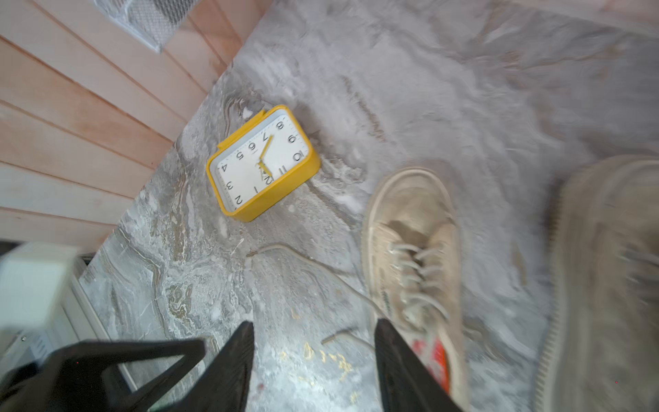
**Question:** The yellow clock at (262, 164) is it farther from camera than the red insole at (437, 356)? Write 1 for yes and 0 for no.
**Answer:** 1

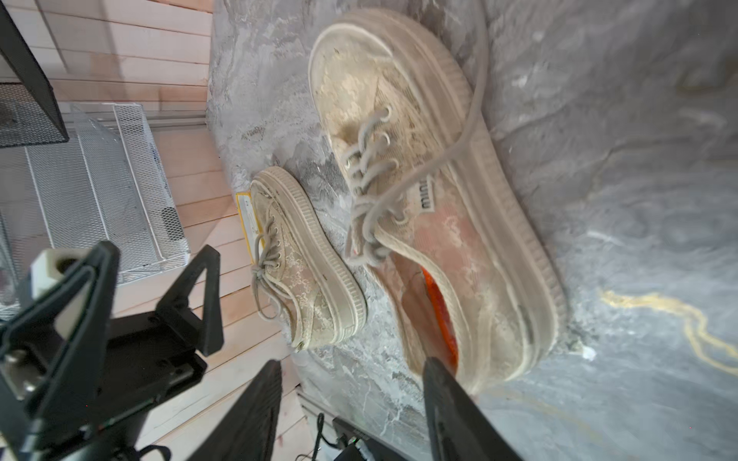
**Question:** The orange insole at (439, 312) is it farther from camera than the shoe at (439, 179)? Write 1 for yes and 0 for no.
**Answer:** 1

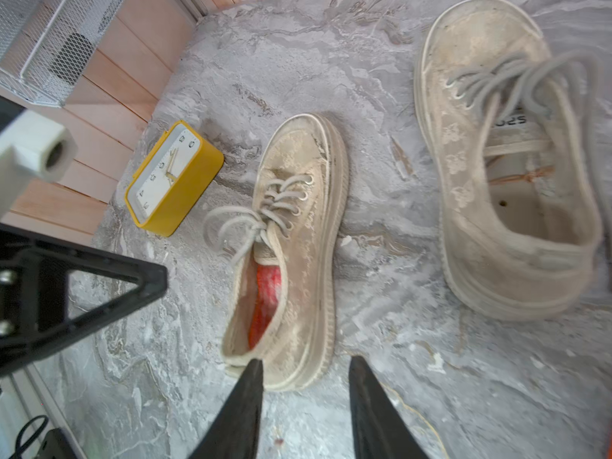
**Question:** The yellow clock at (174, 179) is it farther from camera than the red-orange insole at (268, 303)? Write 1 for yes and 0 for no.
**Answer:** 1

